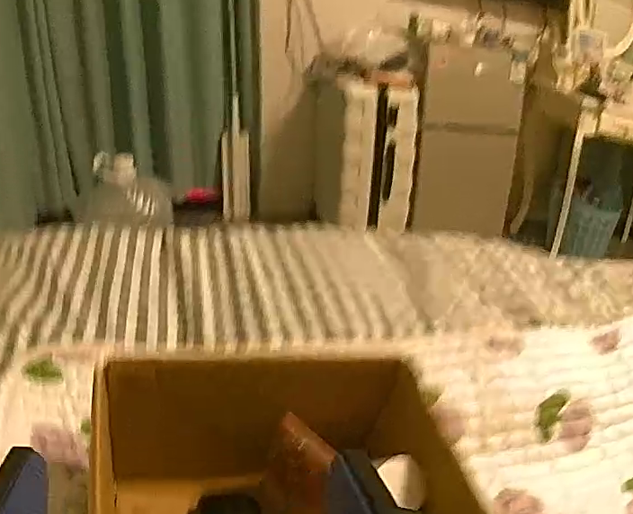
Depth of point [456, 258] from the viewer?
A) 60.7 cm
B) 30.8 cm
A
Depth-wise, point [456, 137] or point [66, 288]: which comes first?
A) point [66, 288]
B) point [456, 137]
A
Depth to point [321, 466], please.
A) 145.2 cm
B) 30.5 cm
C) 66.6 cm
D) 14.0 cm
B
